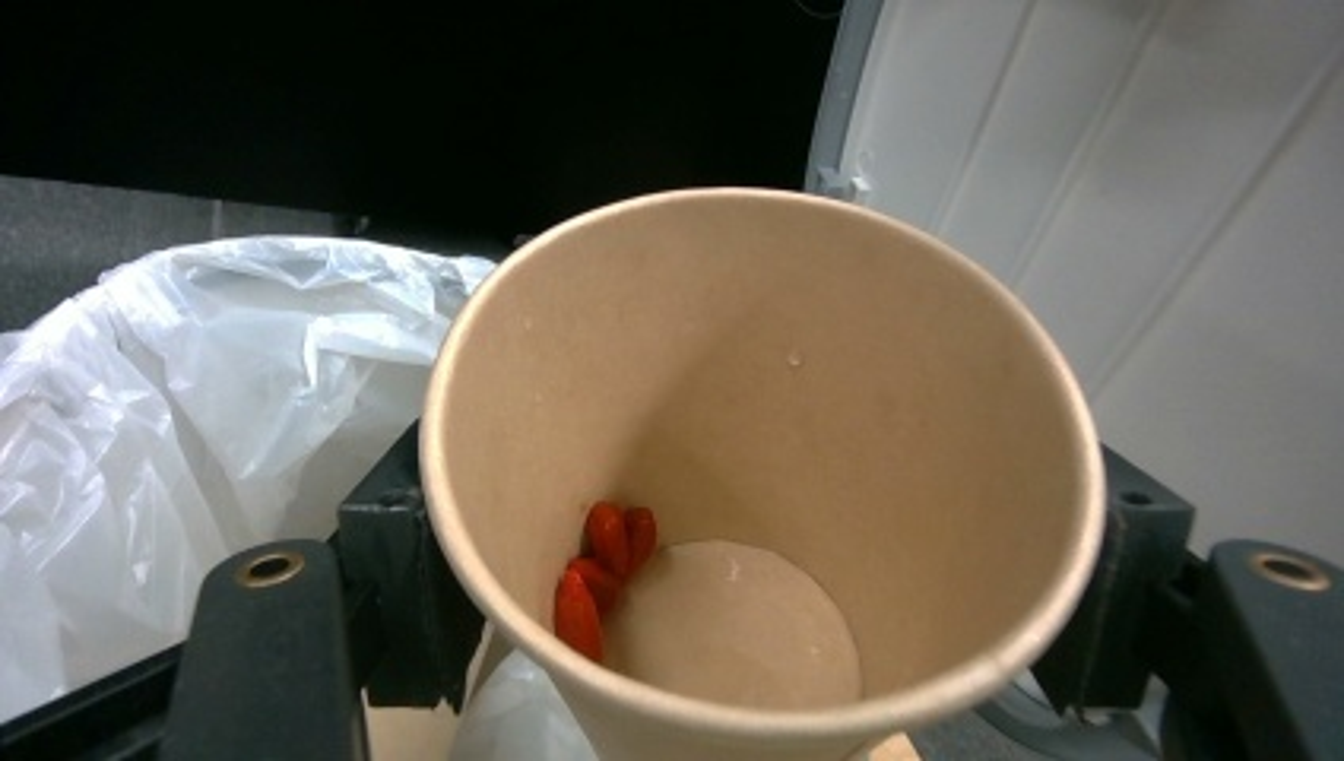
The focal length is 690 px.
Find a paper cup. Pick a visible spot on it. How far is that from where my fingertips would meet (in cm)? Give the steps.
Where the fingertips would meet: at (725, 420), depth ~ 11.2 cm
Paper cup: at (762, 477), depth ~ 14.6 cm
Ahead = object depth - fingertip depth = 14.6 - 11.2 = 3.4 cm
Right of the fingertips ~ 1.1 cm
Down from the fingertips ~ 1.4 cm
Distance = sqrt(ahead**2 + right**2 + down**2) = sqrt(3.4**2 + 1.1**2 + 1.4**2) = 3.8 cm
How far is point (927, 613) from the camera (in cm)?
9.5
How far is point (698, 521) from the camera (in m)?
0.161
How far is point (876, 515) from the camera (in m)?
0.119
